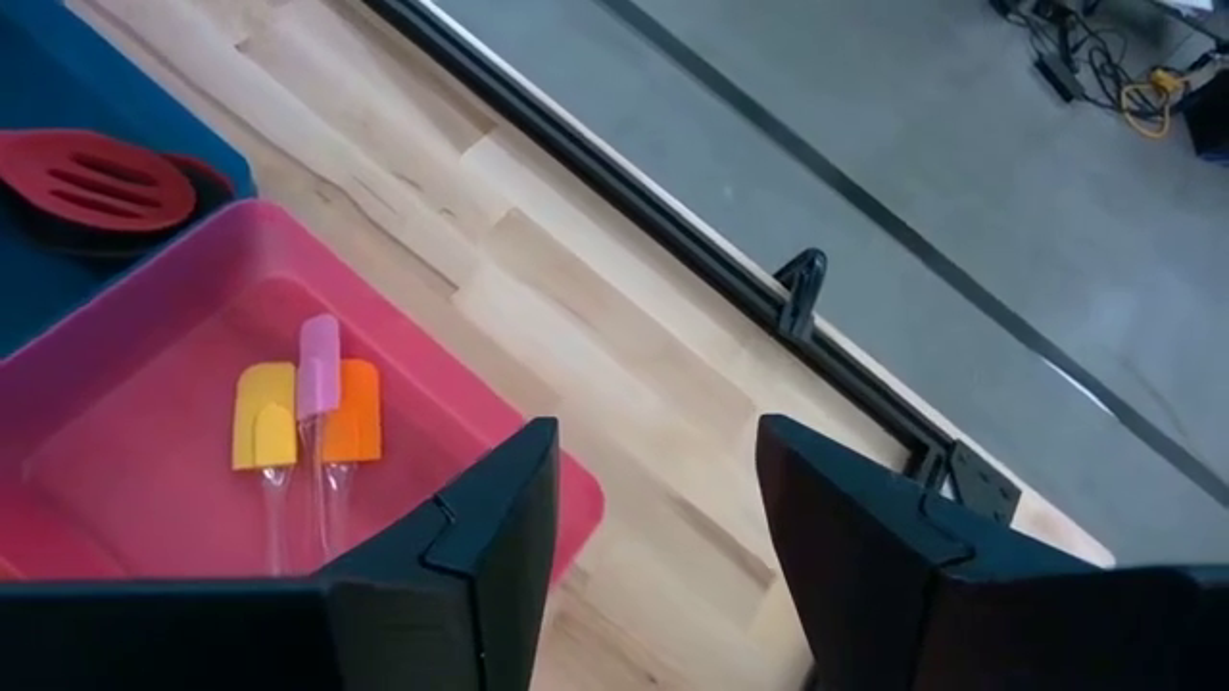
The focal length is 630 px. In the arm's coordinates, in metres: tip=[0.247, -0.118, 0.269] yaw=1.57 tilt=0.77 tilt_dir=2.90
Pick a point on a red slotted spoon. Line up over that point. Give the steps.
Red slotted spoon: at (96, 181)
Going straight down, the gripper lands at: (522, 548)
Gap right in the image: about -0.248 m
Gap up in the image: about 0.183 m
Image right, in the arm's axes = (cos(yaw), sin(yaw)) = (cos(1.57), sin(1.57)) = (0.001, 1.000)
Image up, in the arm's axes = (-sin(yaw), cos(yaw)) = (-1.000, 0.001)
Move = gap right * image right + gap up * image up = -0.248 * (0.001, 1.000) + 0.183 * (-1.000, 0.001) = (-0.183, -0.248) m
Goal = tip + move = (0.247, -0.118) + (-0.183, -0.248) = (0.064, -0.366) m
Distance to move = sqrt((-0.183)^2 + (-0.248)^2) = 0.308 m
Lined up before moving (within 0.02 m)? 0.308 >= 0.02, so no
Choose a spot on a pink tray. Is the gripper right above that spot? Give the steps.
Pink tray: at (129, 505)
Going straight down, the gripper lands at: (522, 548)
Gap right in the image: about -0.206 m
Gap up in the image: about 0.016 m
Image right, in the arm's axes = (cos(yaw), sin(yaw)) = (cos(1.57), sin(1.57)) = (0.001, 1.000)
Image up, in the arm's axes = (-sin(yaw), cos(yaw)) = (-1.000, 0.001)
Move = gap right * image right + gap up * image up = -0.206 * (0.001, 1.000) + 0.016 * (-1.000, 0.001) = (-0.016, -0.206) m
Goal = tip + move = (0.247, -0.118) + (-0.016, -0.206) = (0.231, -0.324) m
Distance to move = sqrt((-0.016)^2 + (-0.206)^2) = 0.207 m
Lined up (within 0.02 m)? 0.207 >= 0.02, so no
